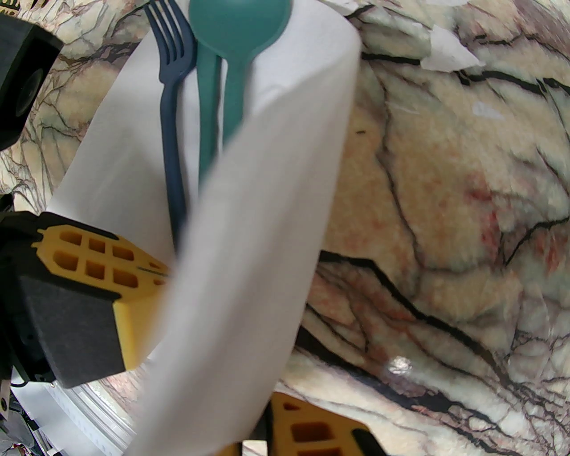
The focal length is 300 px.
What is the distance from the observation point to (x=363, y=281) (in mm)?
100

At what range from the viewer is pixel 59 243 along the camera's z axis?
94 mm

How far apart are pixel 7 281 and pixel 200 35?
0.383 feet

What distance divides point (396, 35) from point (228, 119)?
0.234 ft

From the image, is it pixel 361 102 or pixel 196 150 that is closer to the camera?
pixel 361 102

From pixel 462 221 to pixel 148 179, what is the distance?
0.132 m

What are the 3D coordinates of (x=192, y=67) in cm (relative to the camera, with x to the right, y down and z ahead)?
(-2.8, -6.9, 11.2)

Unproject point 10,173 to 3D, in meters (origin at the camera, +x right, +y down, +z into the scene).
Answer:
(-0.268, -0.062, 0.230)

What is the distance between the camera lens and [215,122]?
0.358 ft

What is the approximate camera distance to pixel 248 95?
0.339 feet

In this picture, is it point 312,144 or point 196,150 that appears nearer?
point 312,144

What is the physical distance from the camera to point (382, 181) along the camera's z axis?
0.302 ft

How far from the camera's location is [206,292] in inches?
4.00

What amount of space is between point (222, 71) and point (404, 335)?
0.123 metres

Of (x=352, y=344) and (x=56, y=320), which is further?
(x=352, y=344)

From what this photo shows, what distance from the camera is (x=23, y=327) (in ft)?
0.250

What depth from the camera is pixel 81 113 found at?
0.513 ft
